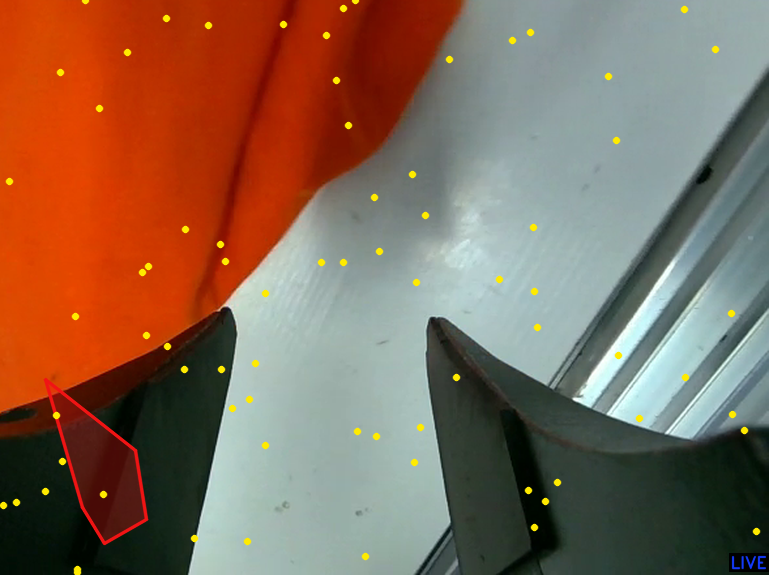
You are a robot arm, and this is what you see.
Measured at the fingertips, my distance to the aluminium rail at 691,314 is sixteen centimetres.
